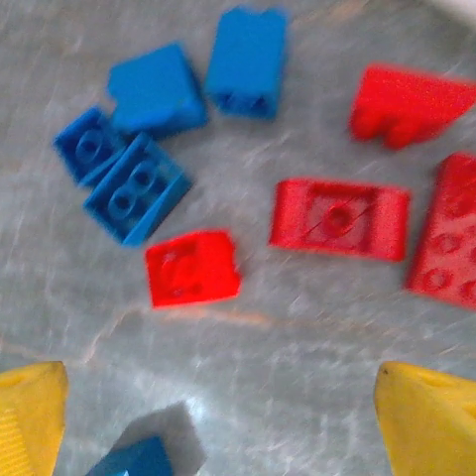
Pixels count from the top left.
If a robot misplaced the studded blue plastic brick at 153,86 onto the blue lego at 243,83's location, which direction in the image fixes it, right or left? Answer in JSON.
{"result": "left"}
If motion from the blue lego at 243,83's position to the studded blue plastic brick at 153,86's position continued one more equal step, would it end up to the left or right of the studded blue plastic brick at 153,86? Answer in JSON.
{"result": "left"}
